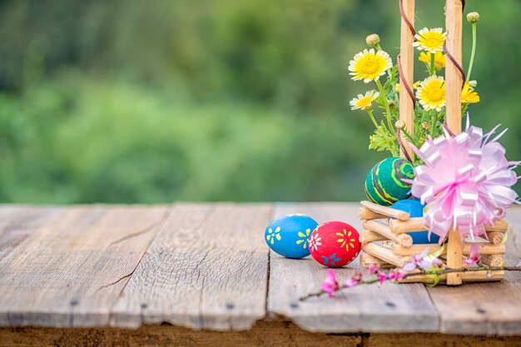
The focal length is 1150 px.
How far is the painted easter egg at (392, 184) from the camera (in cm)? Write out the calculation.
Edge pixels: (365, 177), (414, 177)
Real size ≈ 5.1 cm
Size in pixels = 414 - 365 = 49 px
Depth = focal length × real size / size in pixels = 1150 × 5.1 / 49 = 119.7 cm
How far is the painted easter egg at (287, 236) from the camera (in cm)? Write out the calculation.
Edge pixels: (265, 228), (316, 228)
Real size ≈ 5.7 cm
Size in pixels = 316 - 265 = 51 px
Depth = focal length × real size / size in pixels = 1150 × 5.7 / 51 = 128.5 cm
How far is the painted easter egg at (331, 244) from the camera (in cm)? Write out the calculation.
Edge pixels: (308, 244), (360, 244)
Real size ≈ 5.8 cm
Size in pixels = 360 - 308 = 52 px
Depth = focal length × real size / size in pixels = 1150 × 5.8 / 52 = 128.3 cm
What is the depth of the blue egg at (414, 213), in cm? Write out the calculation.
Edge pixels: (403, 199), (430, 243)
Real size ≈ 5.4 cm
Size in pixels = √((430 - 403)² + (243 - 199)²) = 52 px
Depth = focal length × real size / size in pixels = 1150 × 5.4 / 52 = 119.4 cm
